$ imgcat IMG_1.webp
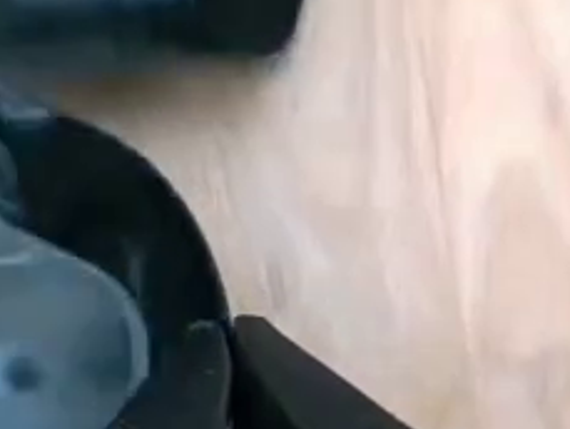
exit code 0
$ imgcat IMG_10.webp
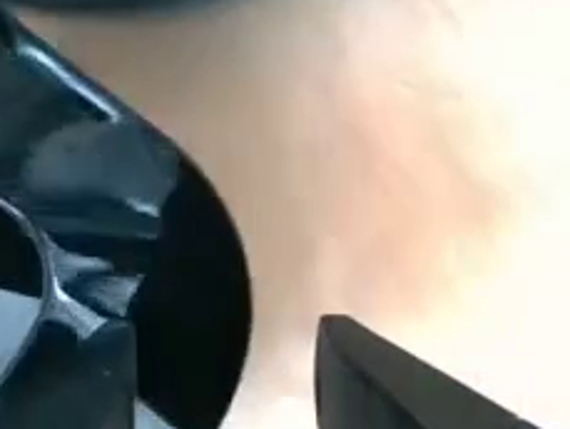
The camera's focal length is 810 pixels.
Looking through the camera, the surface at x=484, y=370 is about 12.6 cm away.
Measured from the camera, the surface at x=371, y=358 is 9.6 cm away.
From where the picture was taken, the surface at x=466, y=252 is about 12.1 cm away.
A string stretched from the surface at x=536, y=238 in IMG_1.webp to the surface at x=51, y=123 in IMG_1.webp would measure 9.2 cm.
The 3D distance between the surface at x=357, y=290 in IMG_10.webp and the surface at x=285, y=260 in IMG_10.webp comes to 1.1 cm.
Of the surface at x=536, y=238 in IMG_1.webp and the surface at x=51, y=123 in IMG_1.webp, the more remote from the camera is the surface at x=536, y=238 in IMG_1.webp.
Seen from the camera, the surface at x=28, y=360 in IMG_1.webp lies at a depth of 12.8 cm.
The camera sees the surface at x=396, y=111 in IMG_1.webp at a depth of 16.3 cm.
